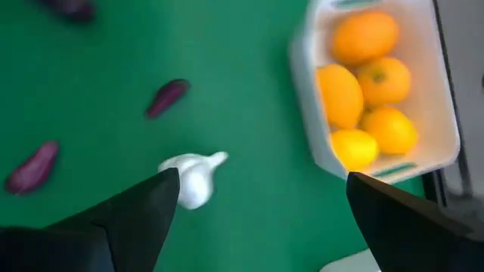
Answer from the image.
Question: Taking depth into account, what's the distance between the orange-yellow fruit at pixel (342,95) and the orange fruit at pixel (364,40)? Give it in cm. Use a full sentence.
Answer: The distance from the orange-yellow fruit at pixel (342,95) to the orange fruit at pixel (364,40) is 6.9cm.

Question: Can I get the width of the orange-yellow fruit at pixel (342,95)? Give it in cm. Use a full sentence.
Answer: The real width of the orange-yellow fruit at pixel (342,95) is roughly 4.2cm.

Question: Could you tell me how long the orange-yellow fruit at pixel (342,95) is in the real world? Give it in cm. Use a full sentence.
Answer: The longest side of the orange-yellow fruit at pixel (342,95) is approximately 7.4cm.

